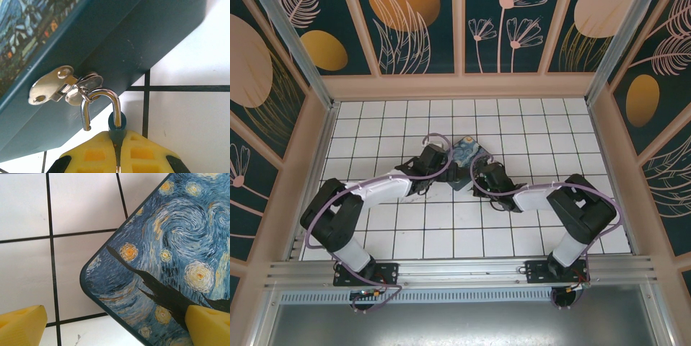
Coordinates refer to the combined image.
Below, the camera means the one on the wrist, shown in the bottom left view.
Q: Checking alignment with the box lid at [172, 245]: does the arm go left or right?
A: right
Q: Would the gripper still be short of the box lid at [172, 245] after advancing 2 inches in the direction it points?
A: nope
